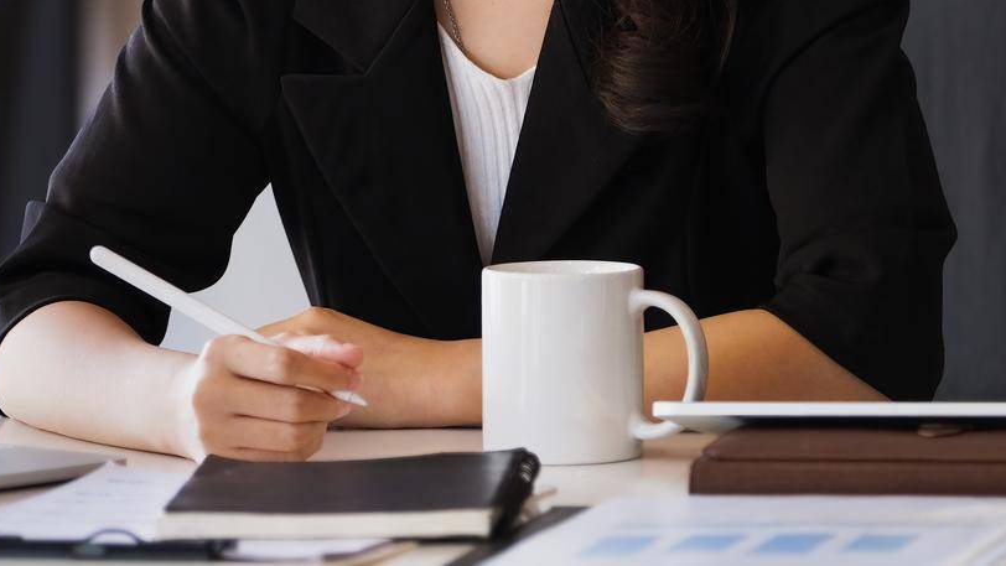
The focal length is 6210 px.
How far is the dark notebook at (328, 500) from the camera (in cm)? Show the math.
Edges: (166, 503), (533, 493)
Actual span: about 17.3 cm
Span in the image = sqrt((533 - 166)^2 + (503 - 493)^2) = 367 px
Depth = focal length * actual span / span in the image = 6210 * 17.3 / 367 = 292.7 cm
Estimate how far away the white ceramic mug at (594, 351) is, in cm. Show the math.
Edges: (482, 364), (707, 364)
Actual span: about 11.2 cm
Span in the image = 707 - 482 = 225 px
Depth = focal length * actual span / span in the image = 6210 * 11.2 / 225 = 309.1 cm
